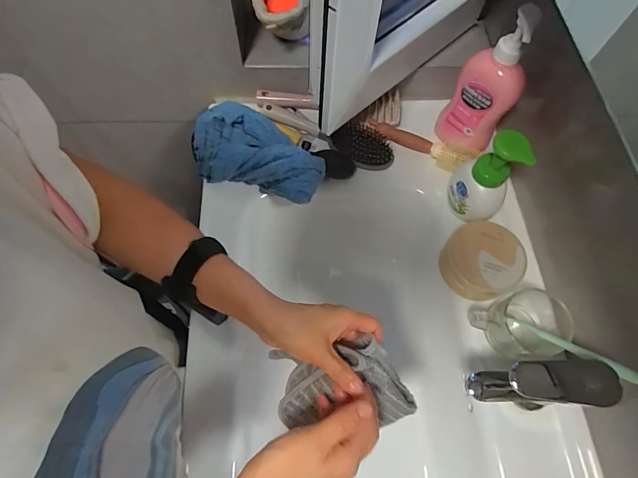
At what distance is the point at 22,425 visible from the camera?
19.7cm

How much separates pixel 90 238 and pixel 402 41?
48.3 centimetres

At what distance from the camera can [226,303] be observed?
0.362 metres

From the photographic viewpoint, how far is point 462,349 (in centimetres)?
54.2

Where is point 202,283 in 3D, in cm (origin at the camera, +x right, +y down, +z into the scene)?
(-11.0, 4.2, 35.6)

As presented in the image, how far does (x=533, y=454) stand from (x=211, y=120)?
0.658 metres

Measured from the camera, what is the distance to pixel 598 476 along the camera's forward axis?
1.480 ft

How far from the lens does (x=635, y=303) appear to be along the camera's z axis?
0.491 m

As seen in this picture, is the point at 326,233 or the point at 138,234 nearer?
the point at 138,234

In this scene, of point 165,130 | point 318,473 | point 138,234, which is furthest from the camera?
point 165,130

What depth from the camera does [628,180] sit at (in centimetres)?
52.5

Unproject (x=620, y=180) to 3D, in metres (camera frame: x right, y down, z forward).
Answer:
(0.423, -0.083, 0.532)

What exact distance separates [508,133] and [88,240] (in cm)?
47.6

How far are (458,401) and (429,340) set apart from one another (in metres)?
0.096

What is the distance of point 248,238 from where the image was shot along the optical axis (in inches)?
25.57

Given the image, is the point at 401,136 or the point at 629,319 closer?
the point at 629,319

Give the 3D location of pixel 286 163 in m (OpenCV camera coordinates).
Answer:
(-0.048, -0.112, 0.561)

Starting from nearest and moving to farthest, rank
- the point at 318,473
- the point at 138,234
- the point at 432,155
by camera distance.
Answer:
the point at 318,473
the point at 138,234
the point at 432,155

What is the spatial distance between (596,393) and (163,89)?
2.406 feet

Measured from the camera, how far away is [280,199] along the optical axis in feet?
2.057

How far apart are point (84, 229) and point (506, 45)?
1.724ft

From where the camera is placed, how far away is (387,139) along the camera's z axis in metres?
0.641
